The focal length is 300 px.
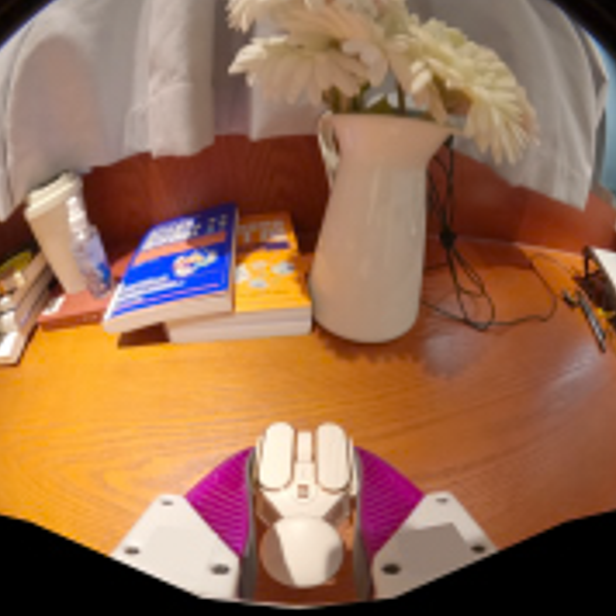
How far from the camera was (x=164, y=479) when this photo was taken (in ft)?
0.632

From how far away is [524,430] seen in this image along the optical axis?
0.225 metres

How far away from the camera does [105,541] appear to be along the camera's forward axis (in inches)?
5.45

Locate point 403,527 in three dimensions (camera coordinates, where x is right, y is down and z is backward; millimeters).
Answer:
(32, 70, -75)

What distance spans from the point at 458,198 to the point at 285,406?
17.33 inches

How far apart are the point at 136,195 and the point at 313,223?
0.277m

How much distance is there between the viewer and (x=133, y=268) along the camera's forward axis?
0.324 m

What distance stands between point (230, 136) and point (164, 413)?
349mm

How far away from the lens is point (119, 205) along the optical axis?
37.6 cm

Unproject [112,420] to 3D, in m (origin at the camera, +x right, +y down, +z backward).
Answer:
(-0.184, 0.102, -0.227)

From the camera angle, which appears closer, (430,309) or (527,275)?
(430,309)

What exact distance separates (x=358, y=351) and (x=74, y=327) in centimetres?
36.4

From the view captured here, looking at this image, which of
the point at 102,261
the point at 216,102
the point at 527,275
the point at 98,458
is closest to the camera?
the point at 98,458

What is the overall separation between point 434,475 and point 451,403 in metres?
0.077

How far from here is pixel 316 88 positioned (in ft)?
0.516

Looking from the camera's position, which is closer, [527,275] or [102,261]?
[102,261]

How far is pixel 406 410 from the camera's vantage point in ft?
0.821

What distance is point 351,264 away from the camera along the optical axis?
0.266 m

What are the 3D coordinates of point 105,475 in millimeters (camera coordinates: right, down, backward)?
(-174, 140, -184)

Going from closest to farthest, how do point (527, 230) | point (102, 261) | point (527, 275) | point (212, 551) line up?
point (212, 551) → point (102, 261) → point (527, 275) → point (527, 230)

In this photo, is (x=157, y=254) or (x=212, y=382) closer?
(x=212, y=382)

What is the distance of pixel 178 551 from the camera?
0.196 feet

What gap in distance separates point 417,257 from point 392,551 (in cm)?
24.9
